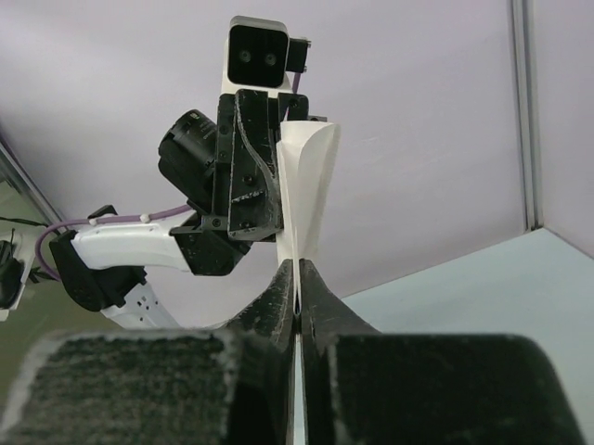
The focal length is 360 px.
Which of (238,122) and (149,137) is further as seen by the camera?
(149,137)

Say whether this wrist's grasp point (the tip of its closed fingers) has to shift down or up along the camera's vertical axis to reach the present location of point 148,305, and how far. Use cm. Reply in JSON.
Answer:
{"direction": "down", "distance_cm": 10.7}

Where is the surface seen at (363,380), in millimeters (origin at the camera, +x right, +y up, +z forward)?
(5, -14, 32)

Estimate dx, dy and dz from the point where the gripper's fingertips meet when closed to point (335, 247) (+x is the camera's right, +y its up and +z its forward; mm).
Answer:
(83, -39, 720)

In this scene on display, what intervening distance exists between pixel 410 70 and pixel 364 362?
30.29 inches

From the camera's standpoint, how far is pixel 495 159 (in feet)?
2.634

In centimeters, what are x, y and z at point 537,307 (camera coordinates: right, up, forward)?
(43.7, -15.3, 66.3)

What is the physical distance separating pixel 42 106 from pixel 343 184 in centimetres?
60.6

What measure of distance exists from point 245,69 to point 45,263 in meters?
0.490

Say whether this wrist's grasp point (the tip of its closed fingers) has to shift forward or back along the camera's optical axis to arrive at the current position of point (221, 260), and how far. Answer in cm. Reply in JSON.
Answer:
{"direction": "forward", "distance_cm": 23.1}

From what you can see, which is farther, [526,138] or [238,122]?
[526,138]

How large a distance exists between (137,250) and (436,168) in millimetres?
638

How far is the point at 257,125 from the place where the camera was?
0.243 metres

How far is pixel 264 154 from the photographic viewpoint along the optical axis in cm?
22.9

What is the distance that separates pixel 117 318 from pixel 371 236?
0.562 m

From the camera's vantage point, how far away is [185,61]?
2.151ft

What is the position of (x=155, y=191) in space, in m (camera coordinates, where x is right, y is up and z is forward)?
(-0.305, 0.070, 0.758)

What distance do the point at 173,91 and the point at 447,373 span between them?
74.1cm

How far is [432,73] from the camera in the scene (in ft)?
2.327

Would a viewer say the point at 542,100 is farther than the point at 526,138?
No

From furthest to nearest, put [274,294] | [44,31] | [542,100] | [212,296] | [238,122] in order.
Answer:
1. [212,296]
2. [542,100]
3. [44,31]
4. [238,122]
5. [274,294]

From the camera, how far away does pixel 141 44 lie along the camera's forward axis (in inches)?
25.09

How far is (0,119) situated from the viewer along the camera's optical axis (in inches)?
26.44

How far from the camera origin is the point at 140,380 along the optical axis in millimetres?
32

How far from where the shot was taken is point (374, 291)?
85.7cm

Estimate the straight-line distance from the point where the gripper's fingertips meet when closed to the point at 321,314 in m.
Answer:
0.062

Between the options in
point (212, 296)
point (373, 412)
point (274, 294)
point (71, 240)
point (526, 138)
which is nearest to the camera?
point (373, 412)
